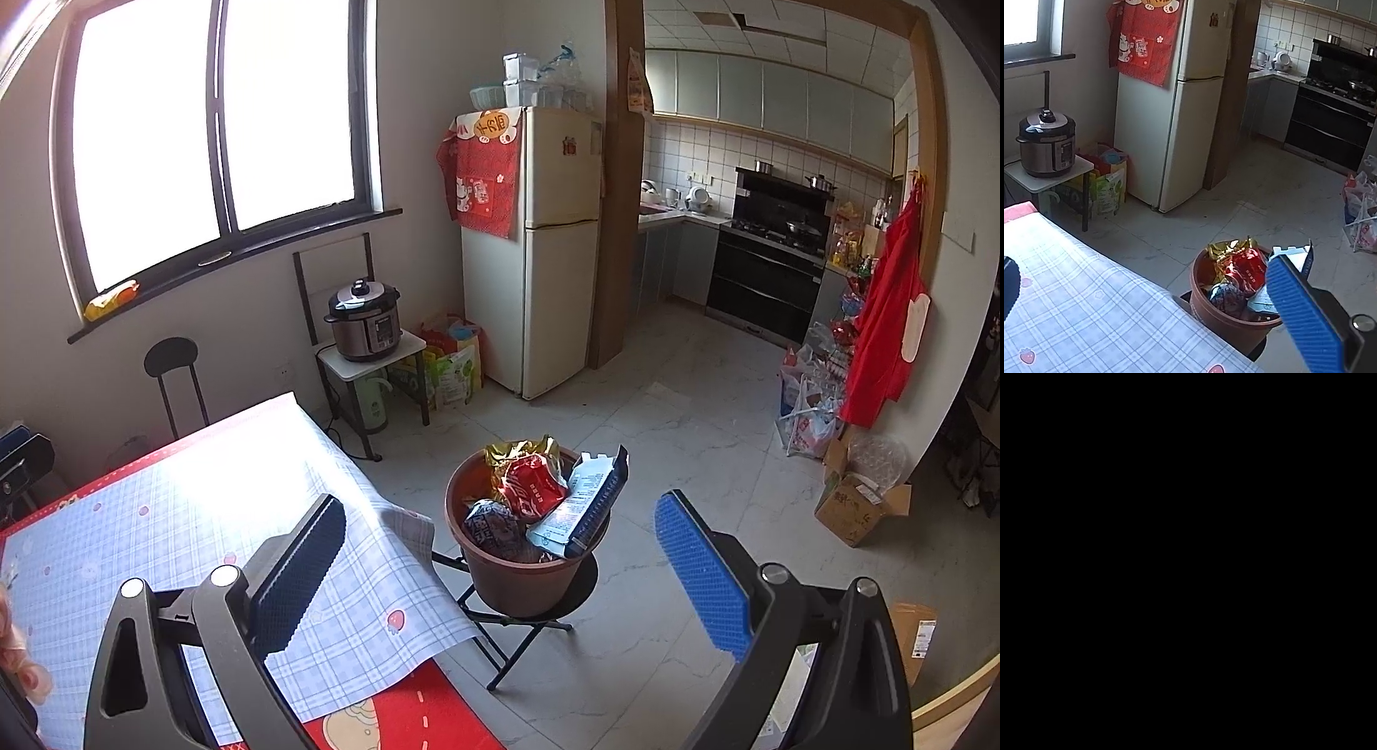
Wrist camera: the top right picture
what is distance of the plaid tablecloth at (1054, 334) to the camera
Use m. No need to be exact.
0.42 m

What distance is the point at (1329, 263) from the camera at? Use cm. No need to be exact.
183 cm

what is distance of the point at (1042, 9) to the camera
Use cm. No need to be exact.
139 cm

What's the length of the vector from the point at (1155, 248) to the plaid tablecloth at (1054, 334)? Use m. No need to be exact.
1.28 m

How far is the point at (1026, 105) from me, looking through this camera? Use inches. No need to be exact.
56 in

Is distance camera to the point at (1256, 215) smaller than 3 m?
yes

